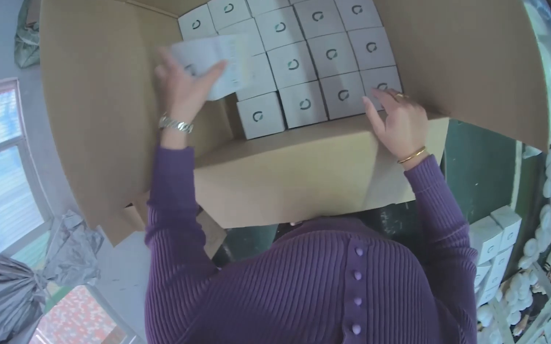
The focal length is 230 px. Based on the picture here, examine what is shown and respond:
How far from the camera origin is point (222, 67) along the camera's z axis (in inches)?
13.21

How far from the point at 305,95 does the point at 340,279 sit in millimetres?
471

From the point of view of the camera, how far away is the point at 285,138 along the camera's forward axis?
0.577 metres

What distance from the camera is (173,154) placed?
0.330 metres

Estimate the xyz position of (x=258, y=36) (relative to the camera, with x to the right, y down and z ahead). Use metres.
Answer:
(-0.037, -0.364, 0.527)

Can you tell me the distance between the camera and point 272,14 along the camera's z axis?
50.0 centimetres

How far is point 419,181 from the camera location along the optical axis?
302 millimetres

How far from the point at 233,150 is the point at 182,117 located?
1.033 ft

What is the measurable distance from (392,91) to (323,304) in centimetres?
33.1

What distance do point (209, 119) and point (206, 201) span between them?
0.265 meters

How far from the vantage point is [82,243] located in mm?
770

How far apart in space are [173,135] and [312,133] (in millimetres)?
340

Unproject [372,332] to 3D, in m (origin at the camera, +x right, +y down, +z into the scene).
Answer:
(0.094, 0.146, 0.155)

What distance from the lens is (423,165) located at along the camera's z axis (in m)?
0.296

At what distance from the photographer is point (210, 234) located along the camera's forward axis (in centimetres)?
146.8

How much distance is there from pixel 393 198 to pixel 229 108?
0.587 meters

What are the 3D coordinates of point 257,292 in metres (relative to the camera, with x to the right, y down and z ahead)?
(-0.016, 0.121, 0.201)

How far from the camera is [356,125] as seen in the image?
0.513 meters
